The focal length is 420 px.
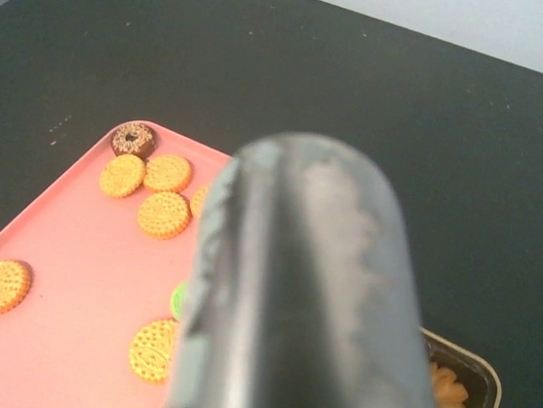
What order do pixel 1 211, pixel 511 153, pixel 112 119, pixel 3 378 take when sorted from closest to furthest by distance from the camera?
1. pixel 3 378
2. pixel 1 211
3. pixel 511 153
4. pixel 112 119

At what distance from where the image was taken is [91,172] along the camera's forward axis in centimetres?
43.3

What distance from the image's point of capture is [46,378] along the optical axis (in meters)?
0.320

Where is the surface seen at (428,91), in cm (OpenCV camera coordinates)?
(18.9, -13.5, 50.2)

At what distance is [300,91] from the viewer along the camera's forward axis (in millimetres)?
505

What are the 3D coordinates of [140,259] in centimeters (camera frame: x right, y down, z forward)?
(-11.5, 4.9, 37.6)

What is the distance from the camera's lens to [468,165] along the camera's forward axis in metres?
0.435

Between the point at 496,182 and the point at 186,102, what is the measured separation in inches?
13.77

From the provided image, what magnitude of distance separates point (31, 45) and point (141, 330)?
0.448 meters

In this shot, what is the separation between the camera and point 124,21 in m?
0.598

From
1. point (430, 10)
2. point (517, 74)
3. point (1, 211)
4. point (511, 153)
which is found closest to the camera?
point (1, 211)

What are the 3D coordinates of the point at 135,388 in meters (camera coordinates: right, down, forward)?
(-0.100, 0.137, 0.313)

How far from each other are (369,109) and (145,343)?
1.119ft

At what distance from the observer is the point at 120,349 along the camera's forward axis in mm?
331

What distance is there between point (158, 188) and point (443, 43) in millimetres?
419

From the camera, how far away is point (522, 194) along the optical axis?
0.411 m

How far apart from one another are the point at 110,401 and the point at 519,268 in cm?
35.4

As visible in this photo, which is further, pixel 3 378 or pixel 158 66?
pixel 158 66

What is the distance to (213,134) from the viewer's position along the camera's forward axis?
0.466 meters

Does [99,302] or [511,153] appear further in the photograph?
[511,153]

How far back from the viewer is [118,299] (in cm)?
35.5

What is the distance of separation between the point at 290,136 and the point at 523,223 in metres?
0.248

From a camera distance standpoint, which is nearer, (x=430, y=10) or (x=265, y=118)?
(x=265, y=118)
